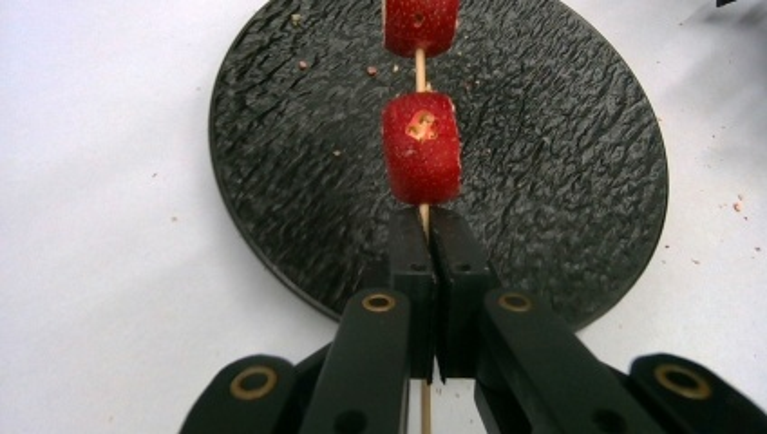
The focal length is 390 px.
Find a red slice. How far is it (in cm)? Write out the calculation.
Pixel: (422, 141)
Opposite edges: (416, 95), (426, 203)
Apparent span = √((426 − 416)² + (203 − 95)²) = 108 px
Actual span ≈ 2.6 cm
Distance from the camera = focal length × actual span / apparent span = 390 × 2.6 / 108 = 9.4 cm
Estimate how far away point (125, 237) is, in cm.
16.2
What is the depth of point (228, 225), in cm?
16.9
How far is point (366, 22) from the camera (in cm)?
20.3
